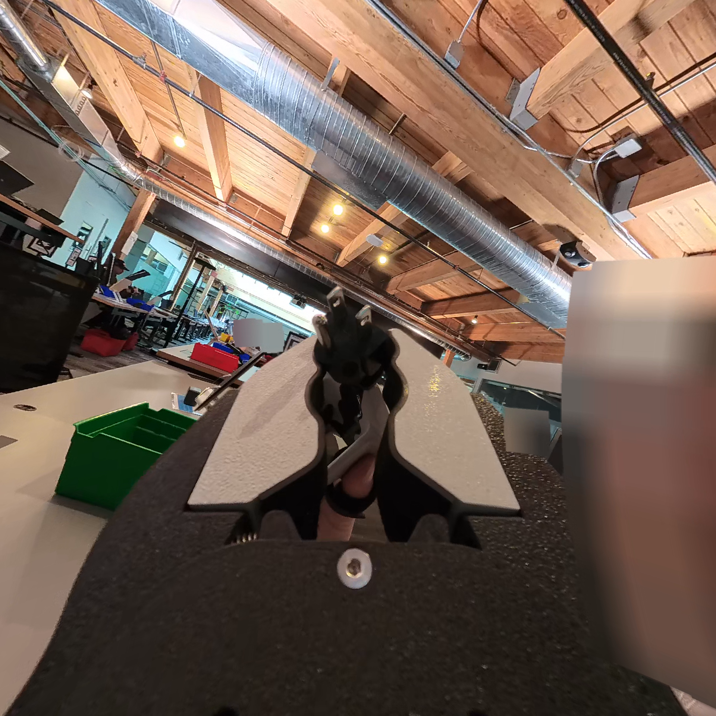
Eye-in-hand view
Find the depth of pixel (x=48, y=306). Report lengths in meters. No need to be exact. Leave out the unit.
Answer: 1.23
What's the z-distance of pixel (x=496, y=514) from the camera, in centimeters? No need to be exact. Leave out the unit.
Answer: 6
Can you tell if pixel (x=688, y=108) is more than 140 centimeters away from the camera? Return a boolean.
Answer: True
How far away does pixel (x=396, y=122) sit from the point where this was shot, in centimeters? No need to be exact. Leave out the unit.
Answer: 285
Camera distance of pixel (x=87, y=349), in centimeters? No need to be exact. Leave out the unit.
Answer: 384
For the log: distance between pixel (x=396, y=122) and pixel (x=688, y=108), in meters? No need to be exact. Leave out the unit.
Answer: 2.09
